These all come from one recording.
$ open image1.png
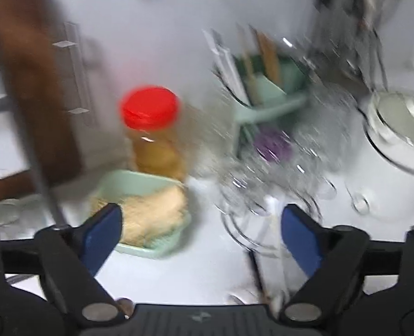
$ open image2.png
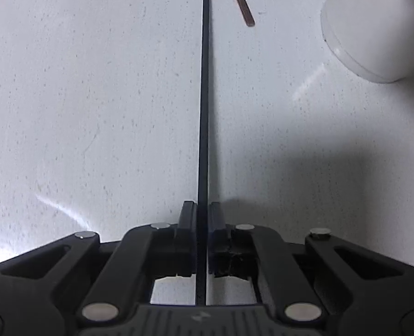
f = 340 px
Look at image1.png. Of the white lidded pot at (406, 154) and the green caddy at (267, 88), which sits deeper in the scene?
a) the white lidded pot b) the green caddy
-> b
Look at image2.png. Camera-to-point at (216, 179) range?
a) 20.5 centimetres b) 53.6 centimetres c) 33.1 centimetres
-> a
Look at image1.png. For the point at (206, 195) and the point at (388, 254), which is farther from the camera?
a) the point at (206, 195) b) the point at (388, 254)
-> a
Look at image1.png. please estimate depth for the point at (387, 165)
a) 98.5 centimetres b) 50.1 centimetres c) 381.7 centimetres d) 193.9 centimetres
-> b
